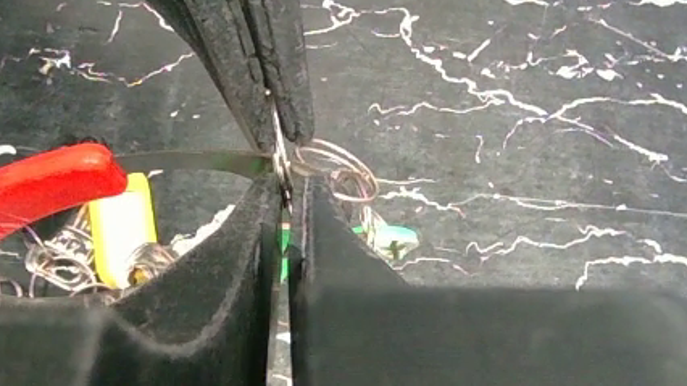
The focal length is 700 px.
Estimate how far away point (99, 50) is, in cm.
28.9
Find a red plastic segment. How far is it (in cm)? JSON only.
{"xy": [73, 175], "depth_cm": 14.4}
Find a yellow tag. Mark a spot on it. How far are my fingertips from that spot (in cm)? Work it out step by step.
Where the fingertips would meet: pixel (286, 188), depth: about 14.9 cm
Yellow tag: pixel (120, 218), depth: about 25.5 cm
Ahead = object depth - fingertip depth = 25.5 - 14.9 = 10.6 cm
Right of the fingertips: about -6.6 cm
Down from the fingertips: about 2.4 cm
Total distance = sqrt(ahead^2 + right^2 + down^2) = sqrt(10.6^2 + (-6.6)^2 + 2.4^2) = 12.7 cm
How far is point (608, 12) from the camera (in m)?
0.360
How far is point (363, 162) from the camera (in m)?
0.290
